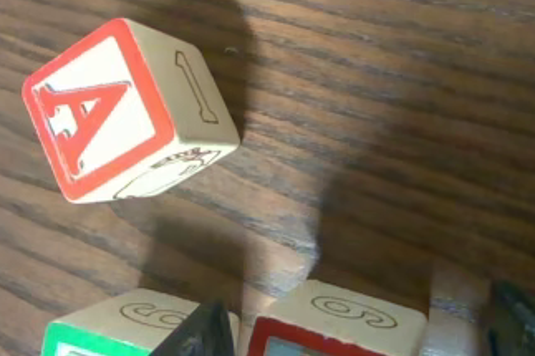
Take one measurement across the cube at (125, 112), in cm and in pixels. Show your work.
True size ≈ 3.9 cm
Edge pixels: (46, 152), (207, 71)
Size in pixels = √((207 - 46)² + (152 - 71)²) = 180 px
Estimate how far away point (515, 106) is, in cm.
11.7
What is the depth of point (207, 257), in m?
0.134
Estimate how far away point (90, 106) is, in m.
0.108
